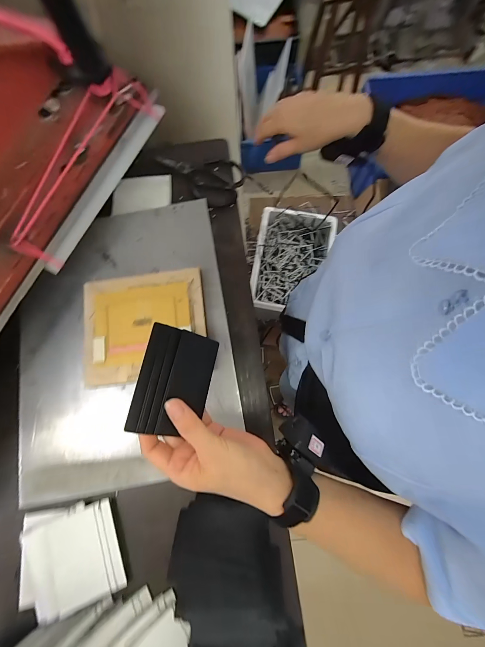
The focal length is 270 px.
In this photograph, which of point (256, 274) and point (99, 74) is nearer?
point (99, 74)

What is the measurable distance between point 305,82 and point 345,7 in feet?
1.37

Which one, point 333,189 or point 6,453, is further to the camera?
point 333,189

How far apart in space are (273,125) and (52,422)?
53.4 cm

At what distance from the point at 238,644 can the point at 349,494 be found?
231 millimetres

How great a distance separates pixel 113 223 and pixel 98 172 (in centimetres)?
7.7

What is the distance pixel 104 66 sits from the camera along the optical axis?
34.8 centimetres

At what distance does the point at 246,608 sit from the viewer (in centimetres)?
33.3

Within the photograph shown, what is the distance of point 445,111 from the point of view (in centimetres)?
153.4

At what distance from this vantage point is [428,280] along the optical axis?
0.22m

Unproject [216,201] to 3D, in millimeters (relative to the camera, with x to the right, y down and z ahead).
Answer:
(-47, -222, 496)

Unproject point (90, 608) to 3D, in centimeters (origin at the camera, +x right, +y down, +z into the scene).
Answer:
(-19.6, 36.7, 35.0)

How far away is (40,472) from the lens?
375 millimetres

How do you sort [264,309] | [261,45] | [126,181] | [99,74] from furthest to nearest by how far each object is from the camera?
[261,45]
[264,309]
[126,181]
[99,74]

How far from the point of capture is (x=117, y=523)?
0.39m

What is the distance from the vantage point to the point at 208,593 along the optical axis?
0.34 m

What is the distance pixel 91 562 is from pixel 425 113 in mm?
2257

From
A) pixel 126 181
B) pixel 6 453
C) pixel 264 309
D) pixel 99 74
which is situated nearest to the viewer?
pixel 99 74

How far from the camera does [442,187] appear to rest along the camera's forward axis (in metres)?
0.24

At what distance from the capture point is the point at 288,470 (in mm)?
275

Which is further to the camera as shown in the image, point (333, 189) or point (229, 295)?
point (333, 189)

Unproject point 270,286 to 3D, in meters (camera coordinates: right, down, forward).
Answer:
(0.127, -0.170, 1.250)

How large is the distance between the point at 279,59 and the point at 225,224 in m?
1.92
